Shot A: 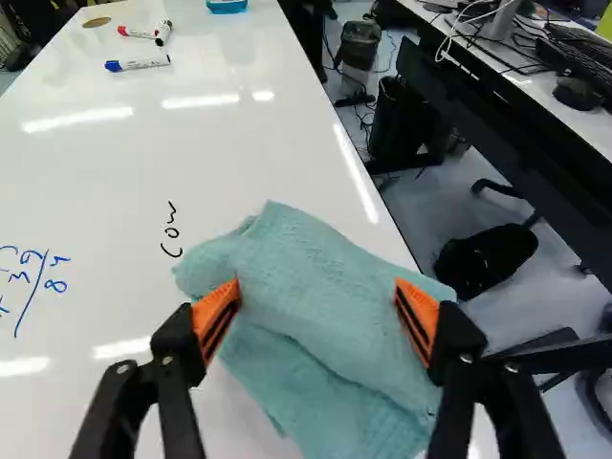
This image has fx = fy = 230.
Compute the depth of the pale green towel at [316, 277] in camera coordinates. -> 7.0 in
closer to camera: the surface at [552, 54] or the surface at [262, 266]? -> the surface at [262, 266]
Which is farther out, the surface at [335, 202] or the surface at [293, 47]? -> the surface at [293, 47]
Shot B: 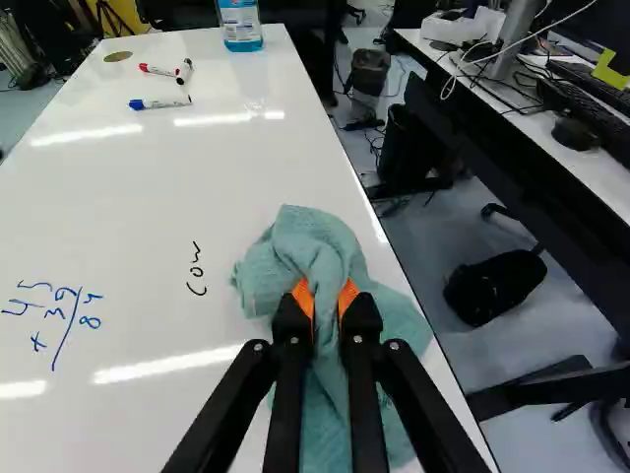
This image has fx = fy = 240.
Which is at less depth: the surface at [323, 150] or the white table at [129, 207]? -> the white table at [129, 207]
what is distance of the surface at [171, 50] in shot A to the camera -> 19.0 in
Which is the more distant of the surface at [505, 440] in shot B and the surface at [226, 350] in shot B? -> the surface at [505, 440] in shot B
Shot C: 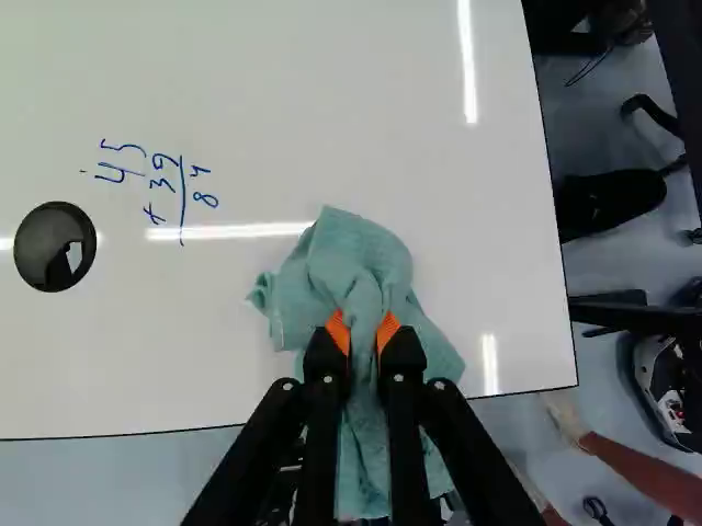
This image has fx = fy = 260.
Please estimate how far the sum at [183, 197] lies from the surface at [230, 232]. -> 2.3 in
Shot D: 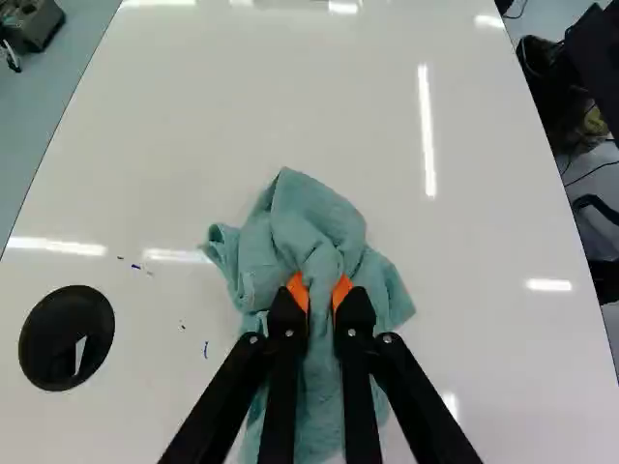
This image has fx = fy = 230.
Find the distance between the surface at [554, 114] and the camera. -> 39.3 in
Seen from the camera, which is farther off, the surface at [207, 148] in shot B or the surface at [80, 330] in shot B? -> the surface at [207, 148] in shot B
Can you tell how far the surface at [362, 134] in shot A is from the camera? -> 63.8 in
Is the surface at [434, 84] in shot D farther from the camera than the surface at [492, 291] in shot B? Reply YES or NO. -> NO
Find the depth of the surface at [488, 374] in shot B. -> 36.5 in
